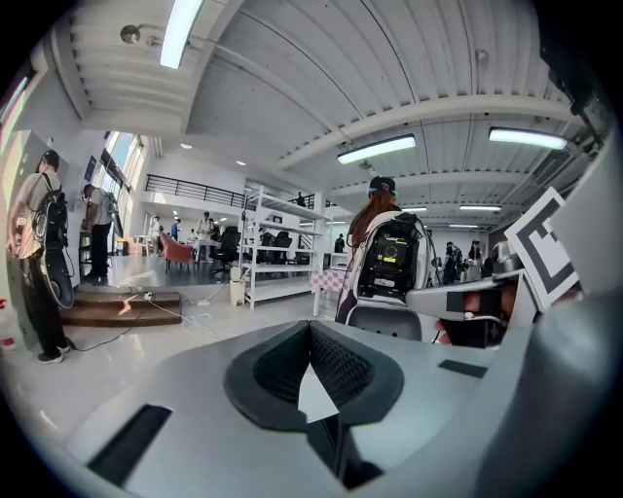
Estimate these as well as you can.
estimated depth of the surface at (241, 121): 1.6 metres
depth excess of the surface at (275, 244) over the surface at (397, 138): 1.8 metres
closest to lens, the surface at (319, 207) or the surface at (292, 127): the surface at (292, 127)
